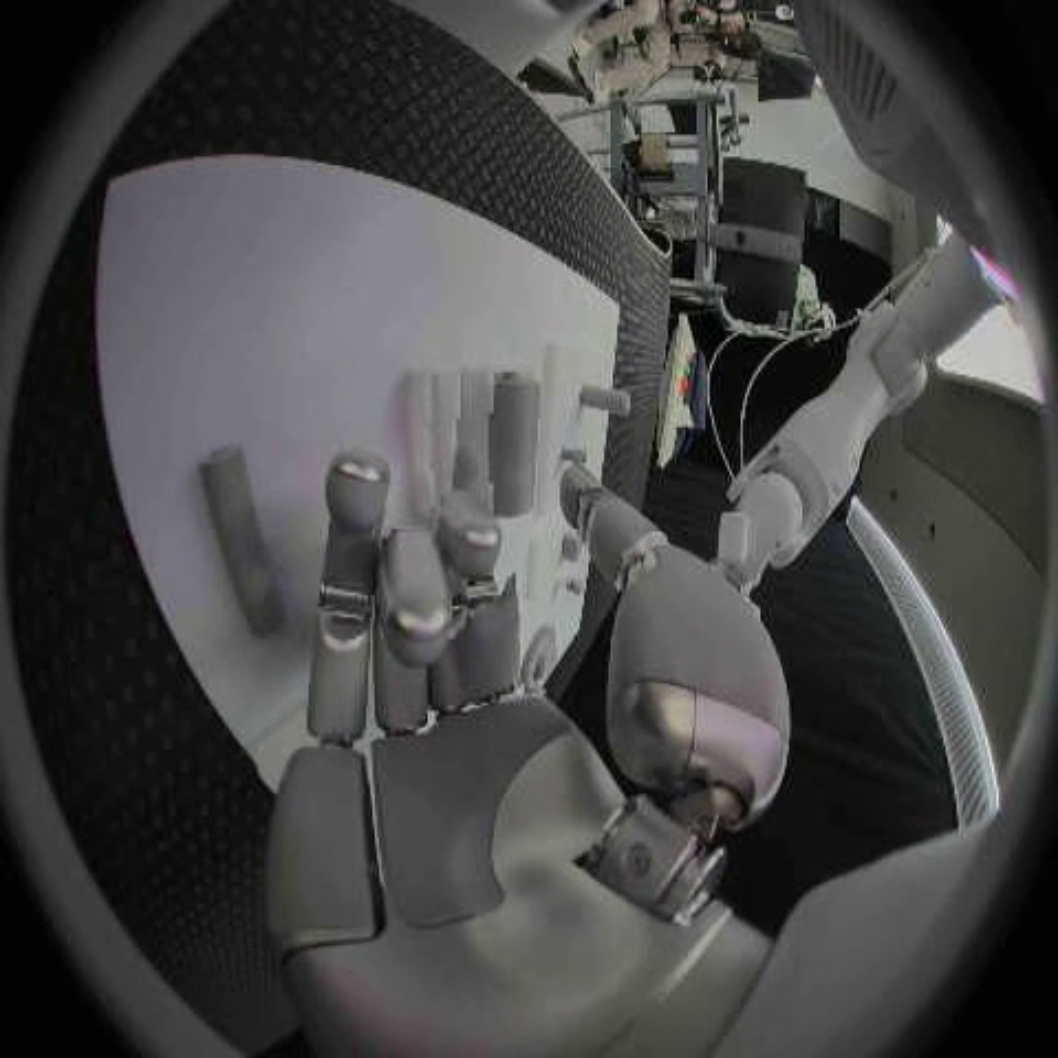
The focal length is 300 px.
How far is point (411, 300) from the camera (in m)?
0.108
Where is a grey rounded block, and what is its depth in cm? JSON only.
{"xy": [516, 397], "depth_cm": 14.0}
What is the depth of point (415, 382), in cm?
12.2
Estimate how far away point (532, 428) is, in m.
0.151
